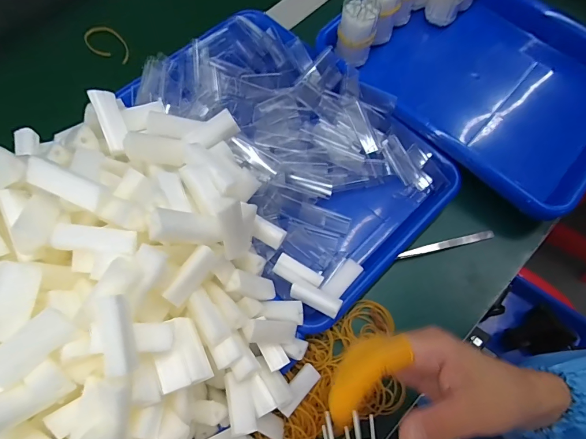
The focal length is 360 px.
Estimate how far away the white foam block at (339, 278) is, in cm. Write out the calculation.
Edges: (356, 262), (329, 294)
Physical size ≈ 4.2 cm
Size in pixels = sqrt((356 - 329)^2 + (294 - 262)^2) = 42 px
Depth = focal length * physical size / size in pixels = 360 * 4.2 / 42 = 36.0 cm
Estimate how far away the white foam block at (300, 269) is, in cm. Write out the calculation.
Edges: (276, 261), (318, 286)
Physical size ≈ 4.6 cm
Size in pixels = sqrt((318 - 276)^2 + (286 - 261)^2) = 49 px
Depth = focal length * physical size / size in pixels = 360 * 4.6 / 49 = 33.8 cm
